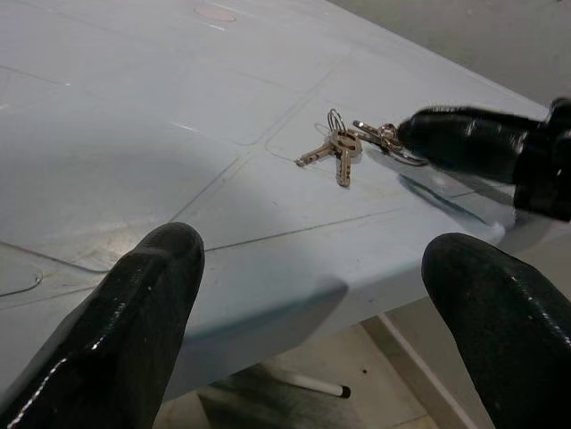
<question>Check: the keys at (340,151) nearer than 0.1 m to camera? True or false?</question>
<answer>false</answer>
<question>How far is pixel (468,116) located from the keys at (340,151)?</question>
<answer>0.077 m</answer>
<question>What's the depth of pixel (161,374) in this frame?</question>
<answer>0.073 m</answer>
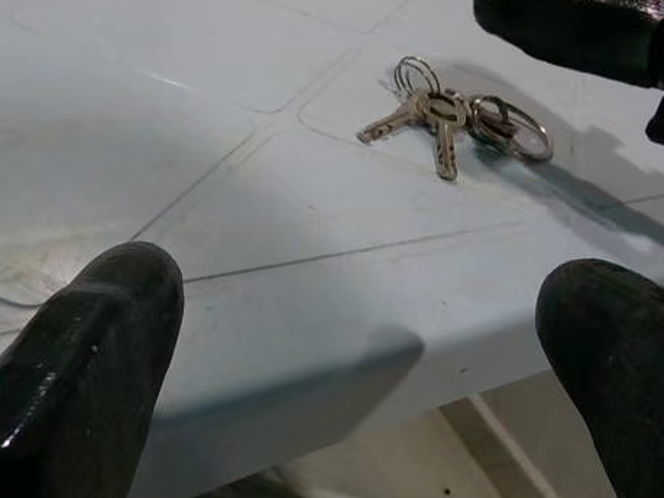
<question>Check: the keys at (454,122) nearer than 0.54 m to camera? True or false?</question>
<answer>true</answer>
<question>How far is the keys at (454,122) located from pixel (496,71)?</question>
<answer>0.092 m</answer>
<question>What's the depth of pixel (151,238) in this frame?</question>
<answer>0.149 m</answer>
